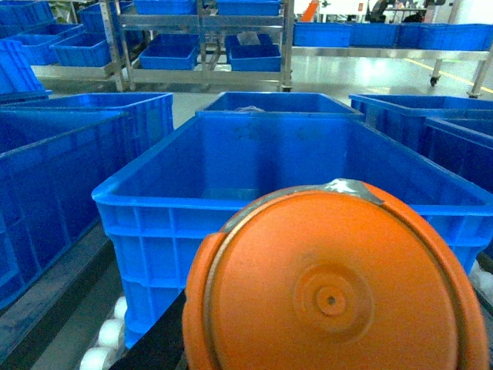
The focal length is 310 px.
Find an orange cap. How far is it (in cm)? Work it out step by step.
Pixel: (327, 277)
Opposite edges: (189, 274), (464, 274)
Size in pixels = 464 − 189 = 275 px
Actual size ≈ 6.4 cm
Distance = focal length × actual size / size in pixels = 310 × 6.4 / 275 = 7.2 cm
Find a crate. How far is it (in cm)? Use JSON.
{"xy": [397, 116], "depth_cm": 70.6}
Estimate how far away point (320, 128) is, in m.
0.62
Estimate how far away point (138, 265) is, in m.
0.26
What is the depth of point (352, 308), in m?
0.07
